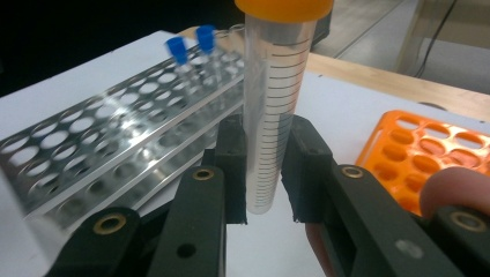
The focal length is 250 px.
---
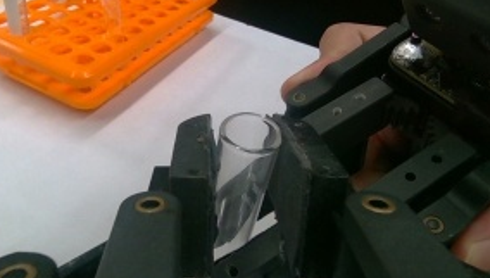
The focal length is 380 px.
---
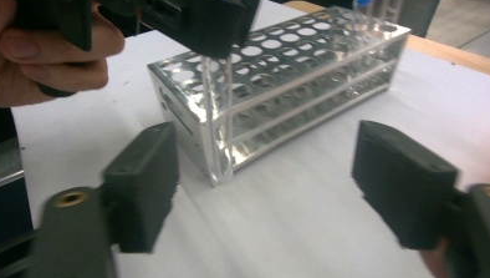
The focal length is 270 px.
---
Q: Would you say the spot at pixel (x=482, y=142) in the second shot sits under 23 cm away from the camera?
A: yes
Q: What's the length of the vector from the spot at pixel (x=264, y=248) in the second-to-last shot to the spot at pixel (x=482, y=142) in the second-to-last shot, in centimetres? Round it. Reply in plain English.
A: Measured point to point, the spot at pixel (x=264, y=248) in the second-to-last shot and the spot at pixel (x=482, y=142) in the second-to-last shot are 7 cm apart.
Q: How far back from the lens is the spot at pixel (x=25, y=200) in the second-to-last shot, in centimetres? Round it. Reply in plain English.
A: The spot at pixel (x=25, y=200) in the second-to-last shot has a depth from the camera of 23 cm.
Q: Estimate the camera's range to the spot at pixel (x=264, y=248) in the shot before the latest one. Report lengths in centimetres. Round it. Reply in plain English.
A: The estimated depth of the spot at pixel (x=264, y=248) in the shot before the latest one from the camera is 12 cm.
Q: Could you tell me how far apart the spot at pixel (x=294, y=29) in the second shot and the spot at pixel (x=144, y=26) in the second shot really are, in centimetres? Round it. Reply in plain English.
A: The segment joining the spot at pixel (x=294, y=29) in the second shot and the spot at pixel (x=144, y=26) in the second shot has a length of 78 cm.
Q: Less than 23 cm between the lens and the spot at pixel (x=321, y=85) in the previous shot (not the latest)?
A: yes
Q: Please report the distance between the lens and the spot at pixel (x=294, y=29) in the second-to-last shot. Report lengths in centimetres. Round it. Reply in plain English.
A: The distance between the lens and the spot at pixel (x=294, y=29) in the second-to-last shot is 106 cm.
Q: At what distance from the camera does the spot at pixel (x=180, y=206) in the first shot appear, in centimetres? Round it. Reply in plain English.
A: Along the camera's viewing axis, the spot at pixel (x=180, y=206) in the first shot is 6 cm out.
